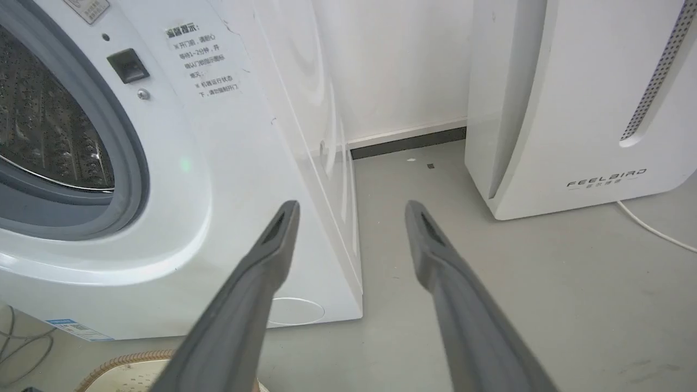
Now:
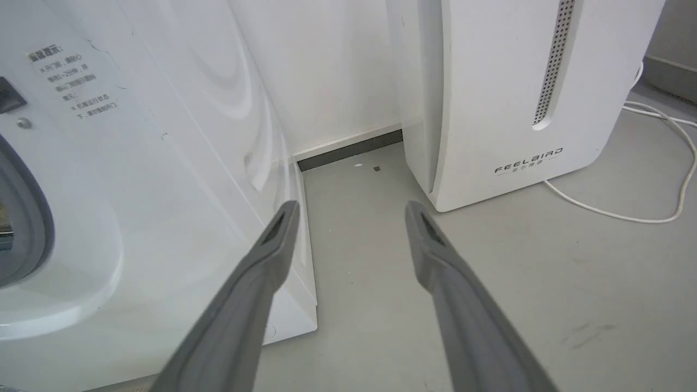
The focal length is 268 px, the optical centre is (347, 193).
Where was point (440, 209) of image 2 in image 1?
[499, 217]
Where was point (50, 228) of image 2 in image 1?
[146, 192]
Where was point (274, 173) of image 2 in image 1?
[337, 161]
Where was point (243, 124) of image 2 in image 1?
[318, 110]
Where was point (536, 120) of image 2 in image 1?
[624, 135]
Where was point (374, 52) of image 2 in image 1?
[446, 45]
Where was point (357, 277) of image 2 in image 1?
[403, 273]
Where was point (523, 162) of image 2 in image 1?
[599, 179]
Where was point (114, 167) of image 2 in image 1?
[221, 144]
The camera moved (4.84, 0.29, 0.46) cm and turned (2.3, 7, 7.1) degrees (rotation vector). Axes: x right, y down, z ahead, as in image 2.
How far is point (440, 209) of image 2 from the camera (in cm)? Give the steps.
Same point in image 1: (499, 217)
Lens distortion: small
With the camera's turn undone = (499, 217) rotated by (-2.3, -7, -7.1) degrees = (461, 210)
Disparity in x = 461 - 440 = 21 px
Pixels from centre = 461 - 347 = 114 px
Depth = (focal length × move right - pixels from centre × move ahead) / disparity = (268 × 4.84 - 114 × 0.46) / 21 = (1297.12 - 52.44) / 21 = 1244.68 / 21 = 59.3 cm
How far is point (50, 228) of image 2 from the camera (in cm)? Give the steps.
Same point in image 1: (146, 192)
Lens distortion: too large to triangulate
Estimated depth ≈ 25.5 cm
